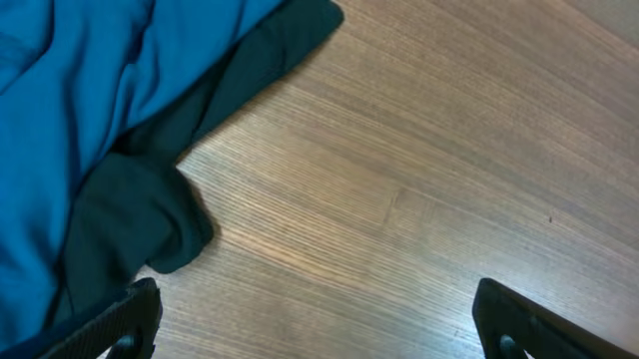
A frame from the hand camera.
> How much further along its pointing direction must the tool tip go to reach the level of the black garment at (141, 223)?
Only counting the approach direction, the black garment at (141, 223) is forward of the fingertip plane by 0.091m.
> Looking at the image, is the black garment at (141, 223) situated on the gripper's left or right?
Measured against the claw, the black garment at (141, 223) lies left.
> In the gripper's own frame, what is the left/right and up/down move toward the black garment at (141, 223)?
The alignment correction needed for the black garment at (141, 223) in the gripper's frame is 0.107m to the left and 0.036m down.
